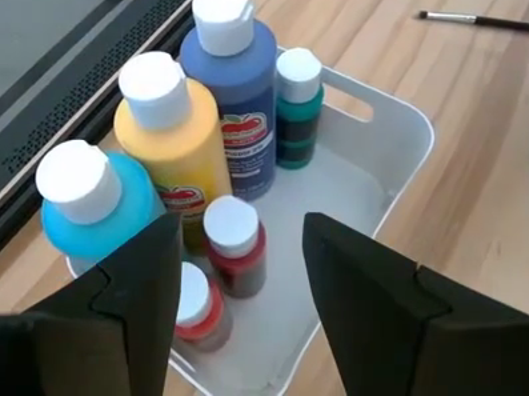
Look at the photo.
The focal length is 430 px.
<question>Looking at this image, is the gripper to the left of the white cap at column 79, row 183?</question>
<answer>No</answer>
<question>From the camera's point of view, does the white cap at column 79, row 183 need to move closer or farther to get to the teal bottle at column 299, row 64?</question>
<answer>Farther</answer>
<question>Would the fingertips go beyond being level with the small red paint bottle at column 233, row 227 if the gripper moved 5.1 centimeters the way it points?</question>
<answer>No</answer>
<question>To get to the teal bottle at column 299, row 64 in this view, which way must the white cap at column 79, row 183 slide, left or right?</question>
<answer>Right</answer>
<question>Compared with the white cap at column 79, row 183, is the small red paint bottle at column 233, row 227 further right or left in the photo?</question>
<answer>Right</answer>
<question>Should the teal bottle at column 299, row 64 go down or up in the frame in order to reach the white cap at column 79, row 183?</question>
<answer>Down</answer>
<question>Direction in the image for moving the teal bottle at column 299, row 64 to the small red paint bottle at column 233, row 227? Answer up or down.</question>
<answer>Down</answer>
